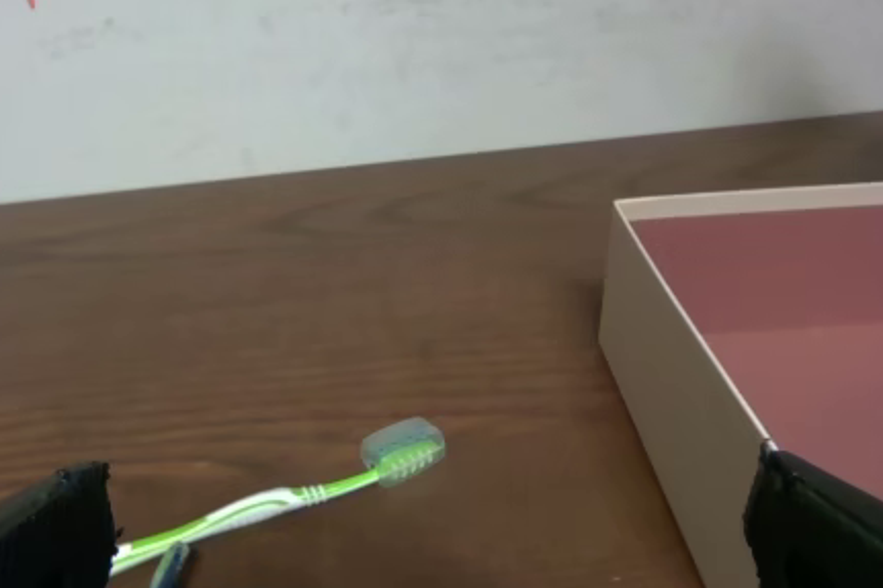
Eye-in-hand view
Considering only the image's vertical axis, to reach the box at (x=832, y=324), which way does the toothbrush at (x=404, y=447) need to move?
=> up
To end up at the toothbrush at (x=404, y=447), should the box at (x=832, y=324) be nudged left or right?
=> left
Does a forward move of 0.22 metres take the gripper's fingertips past the toothbrush at (x=404, y=447)? Write 1 for yes and 0 for no.
=> 1
